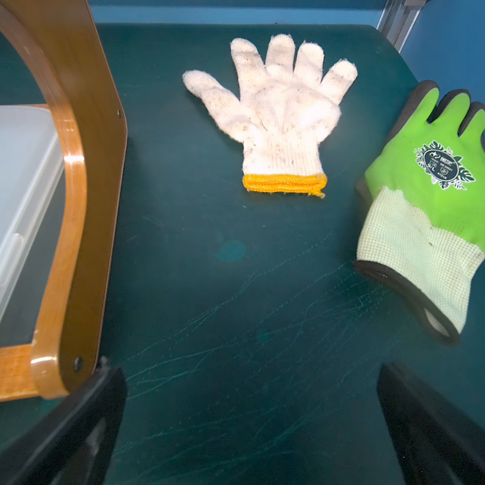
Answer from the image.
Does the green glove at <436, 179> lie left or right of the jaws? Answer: Right
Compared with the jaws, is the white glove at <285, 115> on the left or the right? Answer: Right
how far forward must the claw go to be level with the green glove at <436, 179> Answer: 5.8 inches
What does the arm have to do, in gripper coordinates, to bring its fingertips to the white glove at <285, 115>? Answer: Right 1.2 inches; up 2.7 inches; forward 8.5 inches
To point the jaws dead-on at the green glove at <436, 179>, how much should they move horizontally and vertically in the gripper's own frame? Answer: Right 5.6 inches; up 1.2 inches
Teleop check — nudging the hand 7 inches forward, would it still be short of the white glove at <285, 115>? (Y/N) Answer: Y
